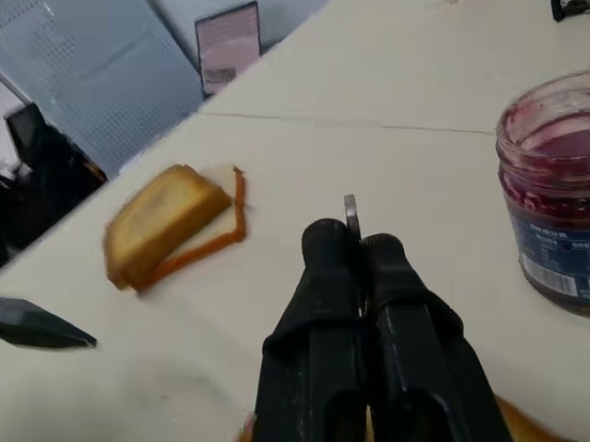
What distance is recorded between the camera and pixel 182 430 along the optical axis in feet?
0.746

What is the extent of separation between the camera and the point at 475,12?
0.440 meters

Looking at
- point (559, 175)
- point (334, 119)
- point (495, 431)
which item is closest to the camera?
point (495, 431)

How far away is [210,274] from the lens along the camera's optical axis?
1.070 ft

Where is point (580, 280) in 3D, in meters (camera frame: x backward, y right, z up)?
(-0.155, 0.109, -0.023)

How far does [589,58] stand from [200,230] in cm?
32.3

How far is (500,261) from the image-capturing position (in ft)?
0.676

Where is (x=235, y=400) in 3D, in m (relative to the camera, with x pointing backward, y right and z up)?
(-0.224, -0.032, -0.097)

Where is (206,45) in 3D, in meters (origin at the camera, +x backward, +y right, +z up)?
(-1.183, -0.247, 0.493)

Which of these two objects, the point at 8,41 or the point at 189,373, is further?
the point at 8,41

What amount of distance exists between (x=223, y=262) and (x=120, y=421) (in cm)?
12.7

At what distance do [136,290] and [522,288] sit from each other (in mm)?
302

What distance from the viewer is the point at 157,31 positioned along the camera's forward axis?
57.69 inches

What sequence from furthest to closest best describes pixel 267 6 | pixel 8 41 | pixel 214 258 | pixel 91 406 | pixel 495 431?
pixel 8 41, pixel 267 6, pixel 214 258, pixel 91 406, pixel 495 431

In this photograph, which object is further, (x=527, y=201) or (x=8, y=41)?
(x=8, y=41)

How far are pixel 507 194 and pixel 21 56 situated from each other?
1.538 metres

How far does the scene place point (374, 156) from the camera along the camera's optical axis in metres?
0.332

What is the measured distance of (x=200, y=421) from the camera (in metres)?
0.226

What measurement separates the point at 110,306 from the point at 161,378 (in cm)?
13.0

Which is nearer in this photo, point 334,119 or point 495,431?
point 495,431

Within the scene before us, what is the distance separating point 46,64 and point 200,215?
1291 millimetres

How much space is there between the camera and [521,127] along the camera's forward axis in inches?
5.87

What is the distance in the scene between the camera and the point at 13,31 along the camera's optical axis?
1267mm
